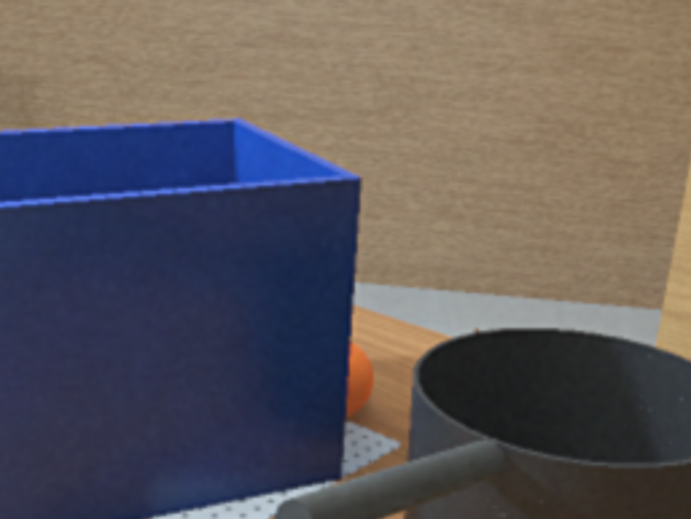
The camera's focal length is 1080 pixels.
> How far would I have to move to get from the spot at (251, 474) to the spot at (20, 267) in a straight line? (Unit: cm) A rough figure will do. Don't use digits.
twenty-two centimetres
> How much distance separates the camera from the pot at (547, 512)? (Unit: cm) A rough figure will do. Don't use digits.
fifty-eight centimetres
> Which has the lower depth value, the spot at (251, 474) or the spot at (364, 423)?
the spot at (251, 474)
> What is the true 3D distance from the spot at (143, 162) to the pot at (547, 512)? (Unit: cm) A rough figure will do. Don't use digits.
forty-two centimetres
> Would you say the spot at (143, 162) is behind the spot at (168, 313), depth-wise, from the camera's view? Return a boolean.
true
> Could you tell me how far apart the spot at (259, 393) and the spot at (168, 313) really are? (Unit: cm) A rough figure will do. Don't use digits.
nine centimetres
